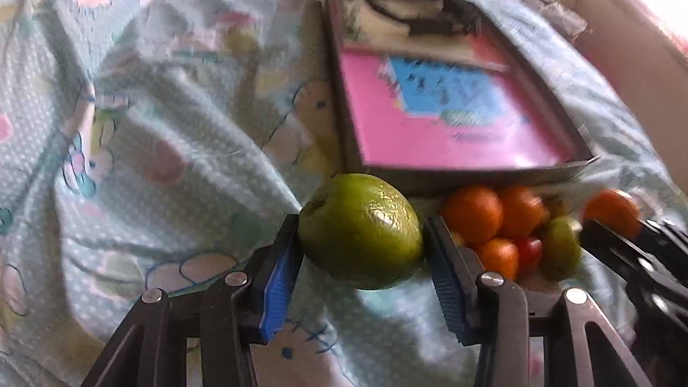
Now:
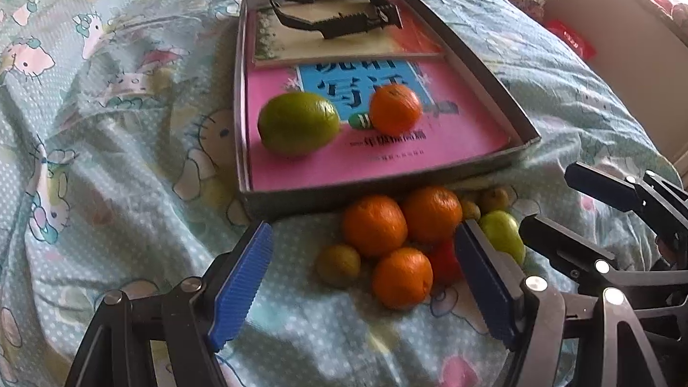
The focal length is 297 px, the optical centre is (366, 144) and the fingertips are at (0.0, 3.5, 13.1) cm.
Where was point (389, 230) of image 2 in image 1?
[491, 220]
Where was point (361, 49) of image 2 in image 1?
[444, 51]
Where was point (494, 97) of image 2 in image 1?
[557, 117]
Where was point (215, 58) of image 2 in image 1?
[303, 30]
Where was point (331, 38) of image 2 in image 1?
[415, 35]
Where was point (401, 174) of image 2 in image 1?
[492, 170]
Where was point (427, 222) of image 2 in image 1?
[515, 217]
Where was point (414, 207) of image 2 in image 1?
[506, 203]
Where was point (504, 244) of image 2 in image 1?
[571, 244]
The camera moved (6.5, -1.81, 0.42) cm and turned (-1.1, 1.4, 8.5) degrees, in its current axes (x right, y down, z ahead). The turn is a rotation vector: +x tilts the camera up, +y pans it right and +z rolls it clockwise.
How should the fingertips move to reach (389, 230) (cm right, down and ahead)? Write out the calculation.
Match in image 1: (491, 220)
Lens distortion: too large to triangulate
Estimated depth ~ 16.4 cm
Right of the camera ~ 1.3 cm
Down from the camera ~ 4.9 cm
Offset = (right, down, depth) - fingertips = (1.3, 4.9, 16.4) - (0.0, 3.5, 13.1) = (1.3, 1.4, 3.3) cm
Between the fingers? no
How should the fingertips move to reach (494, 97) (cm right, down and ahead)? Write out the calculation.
Match in image 1: (557, 117)
Lens distortion: too large to triangulate
Estimated depth ~ 26.5 cm
Right of the camera ~ 12.3 cm
Down from the camera ~ -4.5 cm
Offset = (right, down, depth) - fingertips = (12.3, -4.5, 26.5) - (0.0, 3.5, 13.1) = (12.3, -8.0, 13.4) cm
Between the fingers? no
